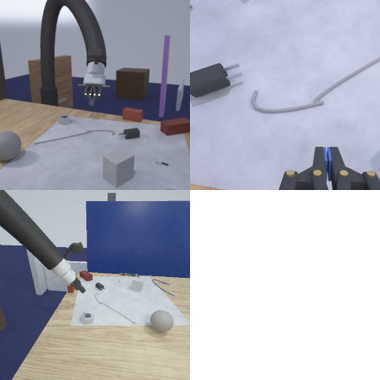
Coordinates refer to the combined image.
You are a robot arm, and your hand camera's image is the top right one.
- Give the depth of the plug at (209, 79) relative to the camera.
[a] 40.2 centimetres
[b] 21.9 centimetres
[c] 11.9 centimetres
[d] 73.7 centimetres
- b
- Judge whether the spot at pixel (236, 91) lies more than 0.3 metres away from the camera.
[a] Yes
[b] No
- b
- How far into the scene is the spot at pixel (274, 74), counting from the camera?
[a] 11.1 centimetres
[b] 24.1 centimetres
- b
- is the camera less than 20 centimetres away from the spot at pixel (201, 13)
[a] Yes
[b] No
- b
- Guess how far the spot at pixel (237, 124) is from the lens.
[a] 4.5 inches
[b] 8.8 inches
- b
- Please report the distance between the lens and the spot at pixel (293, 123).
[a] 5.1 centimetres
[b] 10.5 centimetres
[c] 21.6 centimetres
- c
